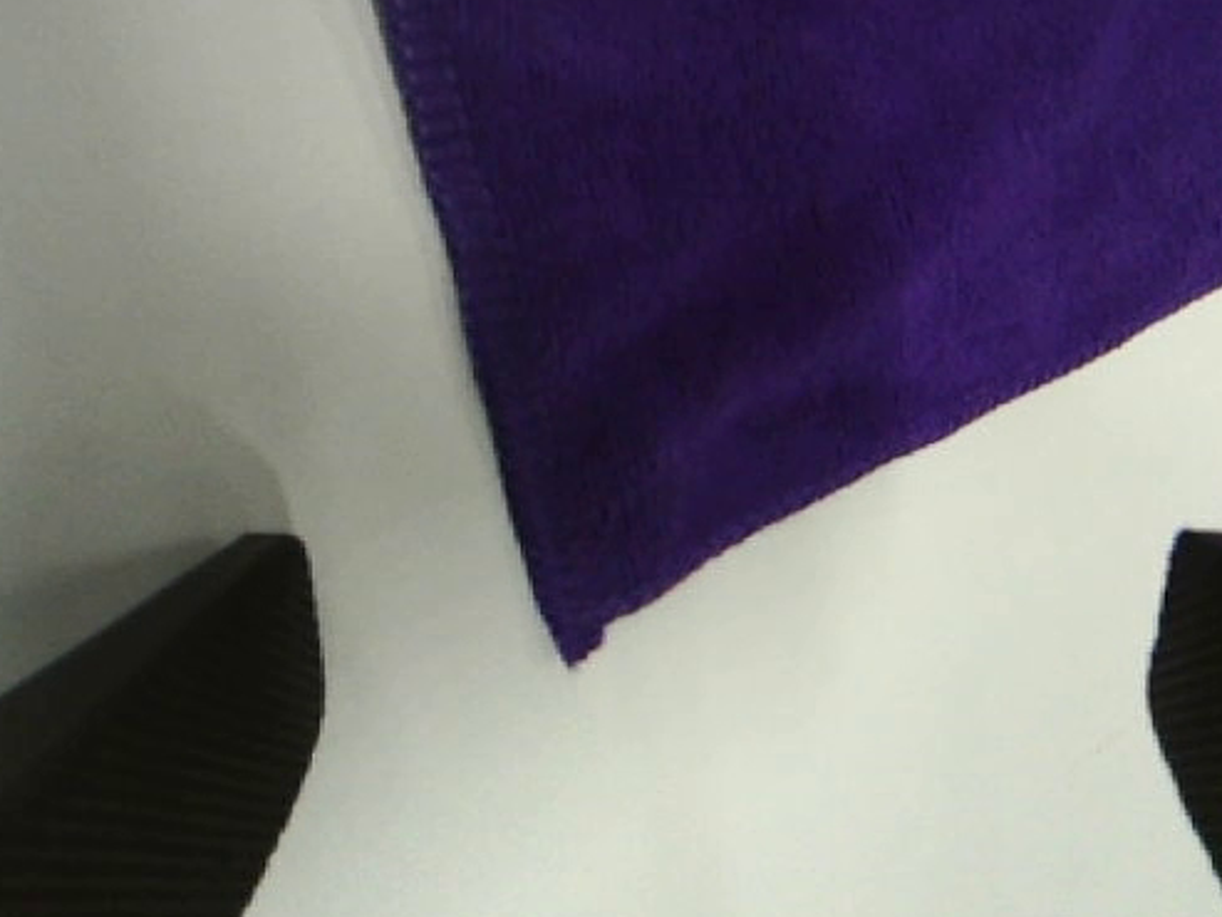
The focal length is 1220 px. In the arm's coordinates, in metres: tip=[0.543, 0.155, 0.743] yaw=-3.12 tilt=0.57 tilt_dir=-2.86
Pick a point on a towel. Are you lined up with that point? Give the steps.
Towel: pixel (935, 135)
Where the gripper would land: (615, 534)
Offset right in the picture ≈ 0.049 m
Offset up in the picture ≈ 0.044 m
Picture right, in the arm's axes = (cos(yaw), sin(yaw)) = (cos(-3.12), sin(-3.12)) = (-1.000, -0.022)
Picture up, in the arm's axes = (-sin(yaw), cos(yaw)) = (0.022, -1.000)
Move = offset right * picture right + offset up * picture up = 0.049 * (-1.000, -0.022) + 0.044 * (0.022, -1.000) = (-0.048, -0.045) m
Target = tip + move = (0.543, 0.155) + (-0.048, -0.045) = (0.495, 0.110) m
Length of the move = sqrt((-0.048)^2 + (-0.045)^2) = 0.066 m
Lined up (within 0.02 m)? 0.066 >= 0.02, so no
